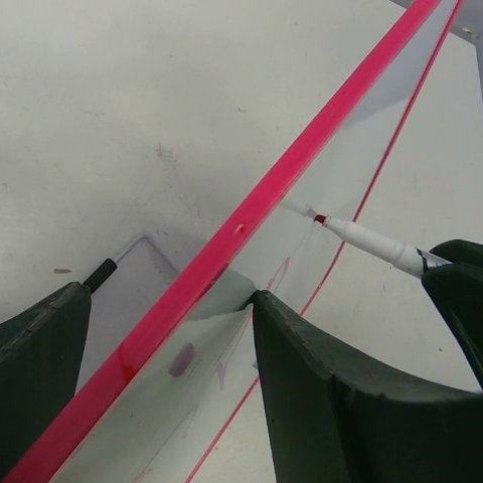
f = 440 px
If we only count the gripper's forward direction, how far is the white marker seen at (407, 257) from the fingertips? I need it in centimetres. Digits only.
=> 1.5
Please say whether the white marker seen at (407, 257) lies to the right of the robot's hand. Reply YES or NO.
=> YES
